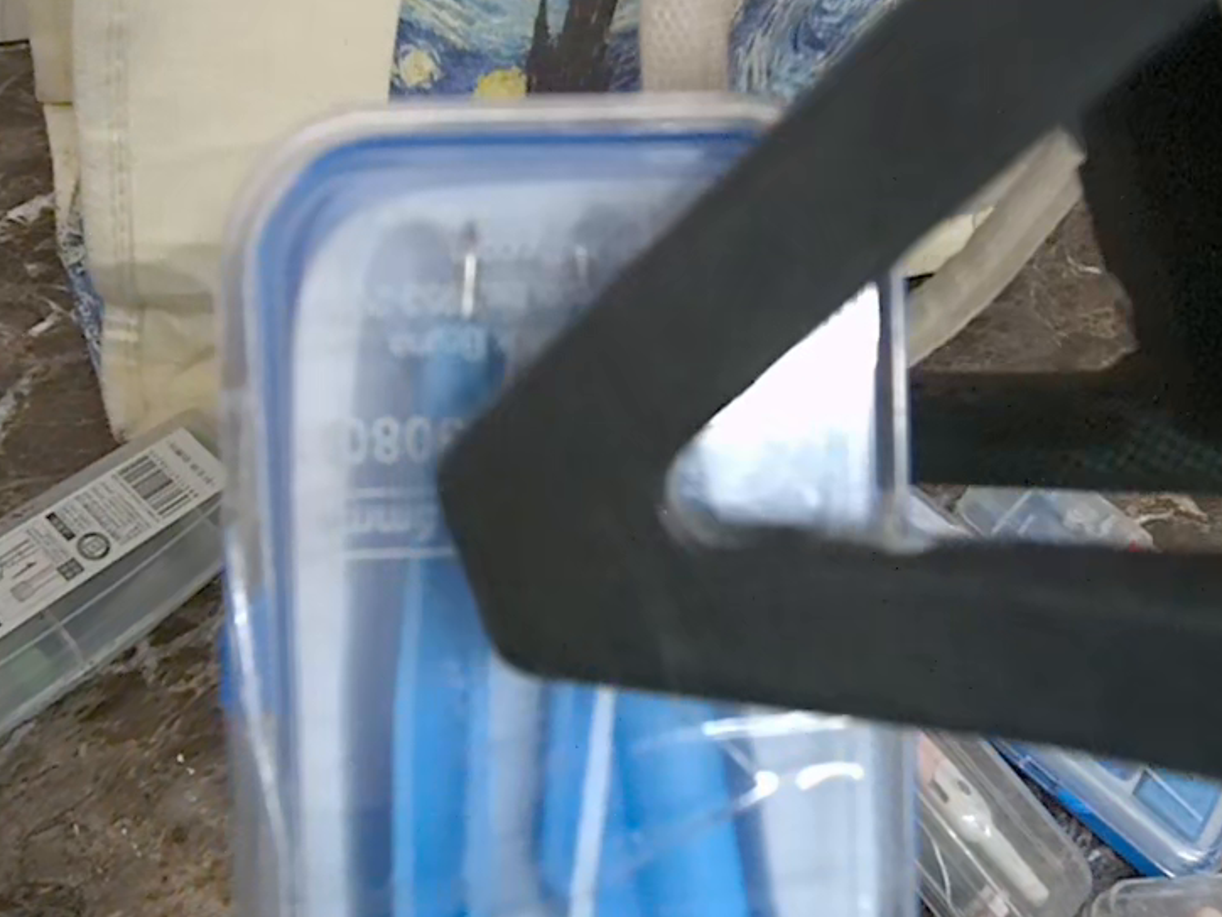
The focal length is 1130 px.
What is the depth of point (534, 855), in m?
0.078
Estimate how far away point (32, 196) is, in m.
0.393
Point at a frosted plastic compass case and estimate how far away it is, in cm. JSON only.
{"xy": [571, 892], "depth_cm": 7.8}
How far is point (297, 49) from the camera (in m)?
0.241
